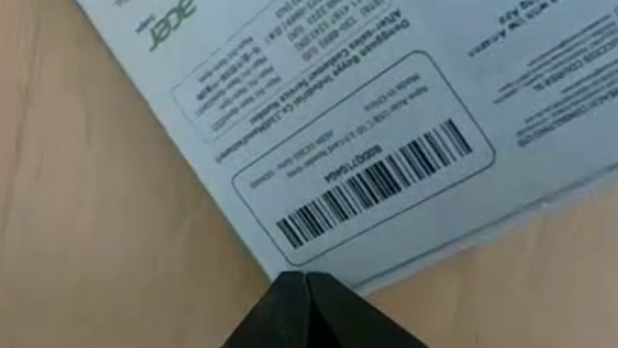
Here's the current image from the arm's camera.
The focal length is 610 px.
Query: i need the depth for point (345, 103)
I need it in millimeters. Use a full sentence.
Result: Measured from the camera, point (345, 103) is 101 millimeters away.
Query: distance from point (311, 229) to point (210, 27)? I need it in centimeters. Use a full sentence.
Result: Point (210, 27) lies at a distance from point (311, 229) of about 3.9 centimeters.
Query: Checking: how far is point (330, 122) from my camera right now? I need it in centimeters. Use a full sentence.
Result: Point (330, 122) appears at a camera distance of 10.2 centimeters.
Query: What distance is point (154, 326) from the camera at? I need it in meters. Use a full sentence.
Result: Relative to the camera, point (154, 326) sits at a depth of 0.117 meters.
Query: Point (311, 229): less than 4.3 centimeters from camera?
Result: No.
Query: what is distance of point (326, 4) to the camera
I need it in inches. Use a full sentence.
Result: The z-distance from the camera to point (326, 4) is 3.8 inches.
